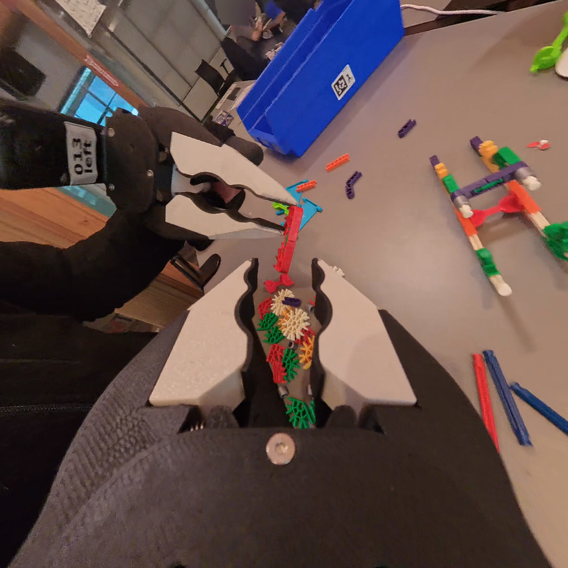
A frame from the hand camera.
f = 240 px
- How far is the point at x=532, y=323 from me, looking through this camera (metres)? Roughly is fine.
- 0.16m
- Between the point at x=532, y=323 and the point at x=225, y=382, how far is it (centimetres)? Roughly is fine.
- 21cm
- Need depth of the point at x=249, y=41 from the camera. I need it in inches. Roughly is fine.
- 134in
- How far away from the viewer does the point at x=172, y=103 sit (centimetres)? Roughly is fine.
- 495cm
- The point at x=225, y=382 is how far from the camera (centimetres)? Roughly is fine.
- 7cm
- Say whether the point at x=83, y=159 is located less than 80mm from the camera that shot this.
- no
